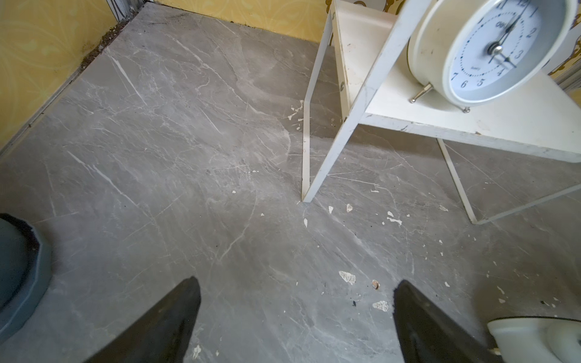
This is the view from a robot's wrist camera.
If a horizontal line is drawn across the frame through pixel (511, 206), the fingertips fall below it.
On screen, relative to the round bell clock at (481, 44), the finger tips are lower.
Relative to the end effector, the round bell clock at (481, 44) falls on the right.
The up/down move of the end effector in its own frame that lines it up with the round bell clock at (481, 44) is 10.1 cm up.
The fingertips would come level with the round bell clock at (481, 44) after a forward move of 10.3 cm.
